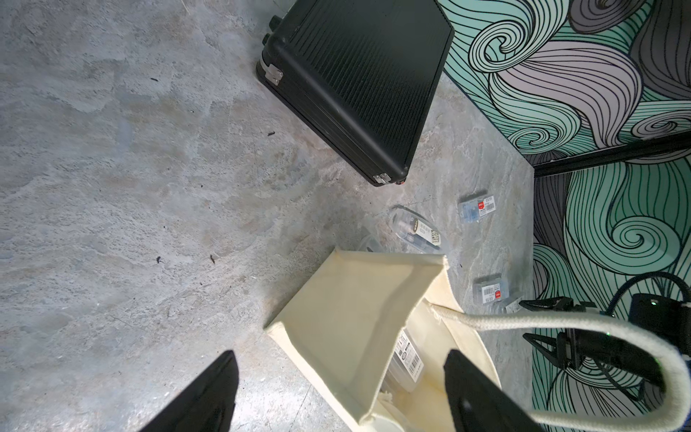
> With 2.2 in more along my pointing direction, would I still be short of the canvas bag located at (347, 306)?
yes
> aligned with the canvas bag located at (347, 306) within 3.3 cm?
no
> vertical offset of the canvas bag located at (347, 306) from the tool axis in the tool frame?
2.9 in down
